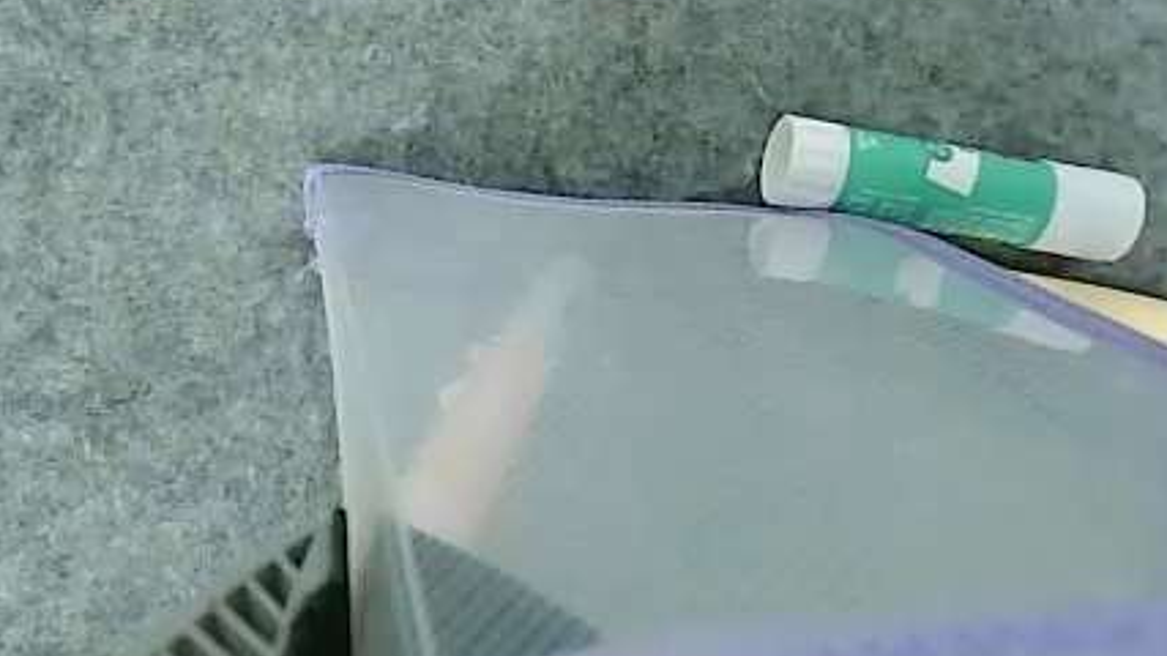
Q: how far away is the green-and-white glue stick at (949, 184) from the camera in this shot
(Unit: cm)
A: Estimated at 26.9 cm.
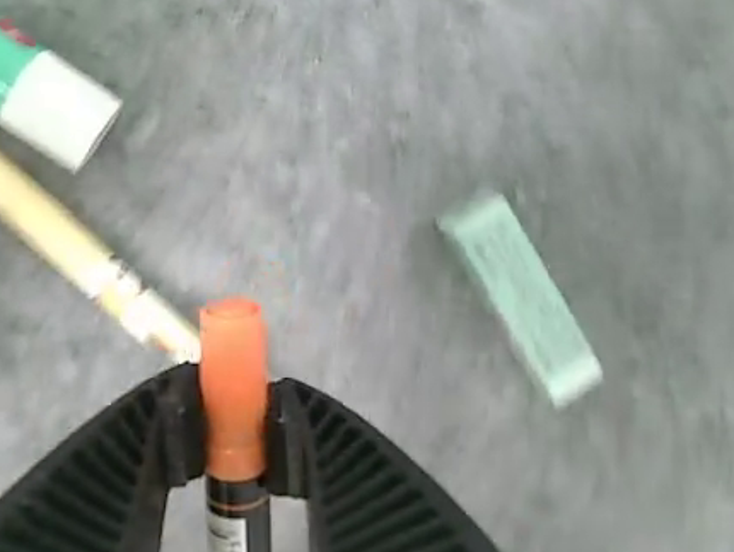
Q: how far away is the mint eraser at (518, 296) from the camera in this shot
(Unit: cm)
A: Estimated at 21.6 cm.
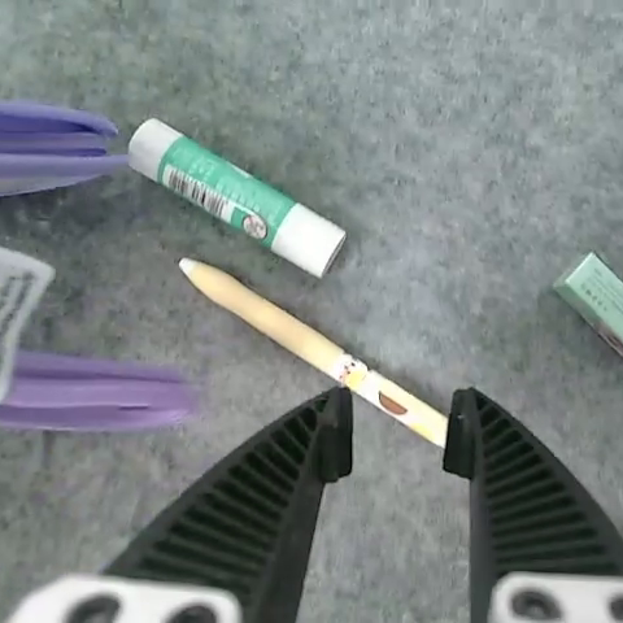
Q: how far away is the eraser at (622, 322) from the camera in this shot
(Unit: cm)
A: Estimated at 22.9 cm.
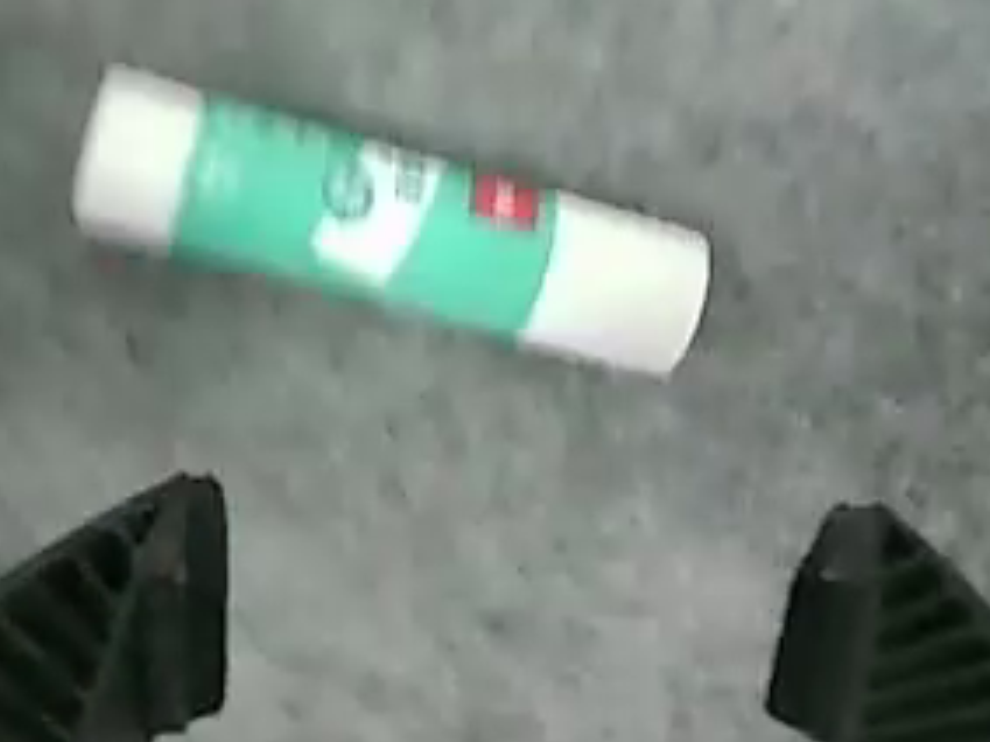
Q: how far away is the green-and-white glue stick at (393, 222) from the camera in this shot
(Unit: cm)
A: Estimated at 21.0 cm.
